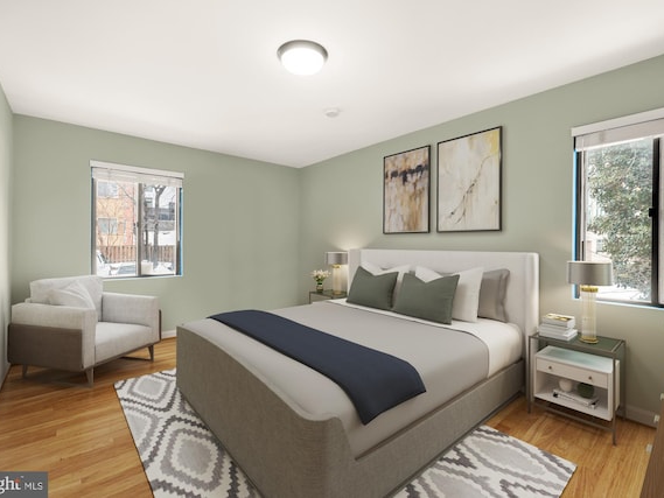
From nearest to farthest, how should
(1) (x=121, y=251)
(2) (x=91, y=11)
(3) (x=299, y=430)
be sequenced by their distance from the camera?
(3) (x=299, y=430)
(2) (x=91, y=11)
(1) (x=121, y=251)

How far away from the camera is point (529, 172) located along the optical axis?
9.53 feet

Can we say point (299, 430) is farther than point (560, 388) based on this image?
No

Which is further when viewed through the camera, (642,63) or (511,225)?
(511,225)

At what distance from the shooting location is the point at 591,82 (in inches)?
101

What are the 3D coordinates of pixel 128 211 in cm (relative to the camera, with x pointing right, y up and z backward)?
(-248, 46, -422)

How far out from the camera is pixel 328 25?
2027mm

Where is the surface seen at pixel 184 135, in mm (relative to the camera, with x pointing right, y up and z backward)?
(-1745, 1347, -4087)

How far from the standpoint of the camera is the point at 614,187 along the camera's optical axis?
99.1 inches

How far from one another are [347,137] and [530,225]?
2.27 meters

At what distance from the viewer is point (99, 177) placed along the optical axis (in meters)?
3.93

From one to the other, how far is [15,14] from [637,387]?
466cm

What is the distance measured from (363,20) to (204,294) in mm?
3851

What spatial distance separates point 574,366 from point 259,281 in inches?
159

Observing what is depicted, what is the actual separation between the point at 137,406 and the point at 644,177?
4.11 meters

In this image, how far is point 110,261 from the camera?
4099 mm

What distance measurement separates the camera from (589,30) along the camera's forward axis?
2.02 meters

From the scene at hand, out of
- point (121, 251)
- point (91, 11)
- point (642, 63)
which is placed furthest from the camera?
point (121, 251)

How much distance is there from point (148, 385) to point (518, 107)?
4062mm

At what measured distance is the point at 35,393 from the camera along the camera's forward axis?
9.27ft

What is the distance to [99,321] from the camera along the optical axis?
3.61 metres

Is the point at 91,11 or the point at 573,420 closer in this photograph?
the point at 91,11

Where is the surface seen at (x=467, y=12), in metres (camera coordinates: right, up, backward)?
(0.77, 1.34, -1.90)
